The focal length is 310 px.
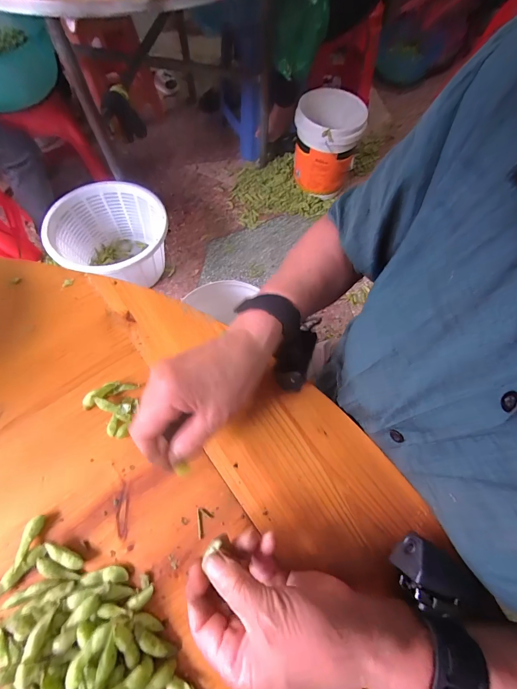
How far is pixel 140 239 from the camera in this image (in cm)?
136.4

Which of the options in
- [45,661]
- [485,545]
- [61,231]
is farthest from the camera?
[61,231]

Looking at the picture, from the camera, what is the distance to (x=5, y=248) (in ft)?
3.75

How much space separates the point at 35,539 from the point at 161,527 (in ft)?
0.34

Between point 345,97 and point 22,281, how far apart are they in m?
1.65

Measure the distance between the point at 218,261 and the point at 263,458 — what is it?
1149mm

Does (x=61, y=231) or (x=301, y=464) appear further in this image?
(x=61, y=231)

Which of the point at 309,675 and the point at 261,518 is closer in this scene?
the point at 309,675

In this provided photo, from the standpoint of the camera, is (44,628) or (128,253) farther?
(128,253)

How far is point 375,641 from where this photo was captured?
18.1 centimetres

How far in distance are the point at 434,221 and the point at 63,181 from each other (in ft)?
6.05

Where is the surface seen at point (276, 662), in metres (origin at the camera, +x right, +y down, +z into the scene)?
(0.011, 0.186, 0.176)

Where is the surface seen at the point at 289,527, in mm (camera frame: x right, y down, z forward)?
(28, 164, 272)

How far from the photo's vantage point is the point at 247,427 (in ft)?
1.03

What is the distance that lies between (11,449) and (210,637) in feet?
0.79

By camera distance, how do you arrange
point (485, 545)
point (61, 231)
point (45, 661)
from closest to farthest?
point (485, 545) → point (45, 661) → point (61, 231)

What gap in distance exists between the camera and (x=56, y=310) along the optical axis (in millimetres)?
363

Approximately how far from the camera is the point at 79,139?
1173 millimetres

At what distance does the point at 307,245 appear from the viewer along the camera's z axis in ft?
1.11

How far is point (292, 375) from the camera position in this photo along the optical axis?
11.71 inches

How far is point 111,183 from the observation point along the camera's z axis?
3.818ft

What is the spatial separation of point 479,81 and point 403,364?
0.589 ft

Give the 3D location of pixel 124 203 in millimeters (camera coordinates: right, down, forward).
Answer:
(-514, -540, 1224)
